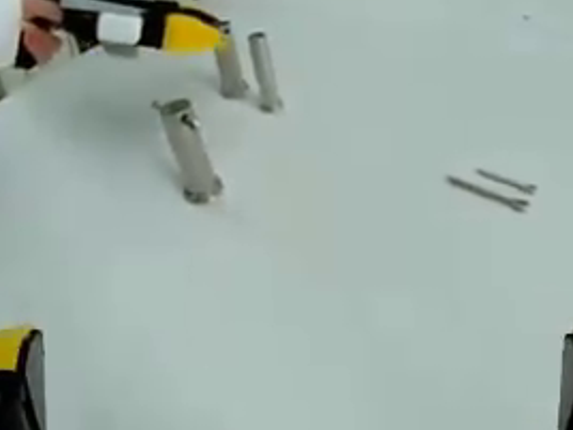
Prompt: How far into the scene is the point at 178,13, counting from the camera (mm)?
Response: Approximately 320 millimetres.

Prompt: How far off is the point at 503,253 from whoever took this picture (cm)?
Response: 21.3 centimetres.

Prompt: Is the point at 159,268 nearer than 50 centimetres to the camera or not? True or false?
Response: True

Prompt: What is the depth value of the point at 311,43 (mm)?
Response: Roughly 441 millimetres from the viewpoint.

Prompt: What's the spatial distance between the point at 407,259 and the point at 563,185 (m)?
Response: roughly 0.111 metres

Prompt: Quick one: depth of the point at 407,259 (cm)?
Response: About 22.4 centimetres.

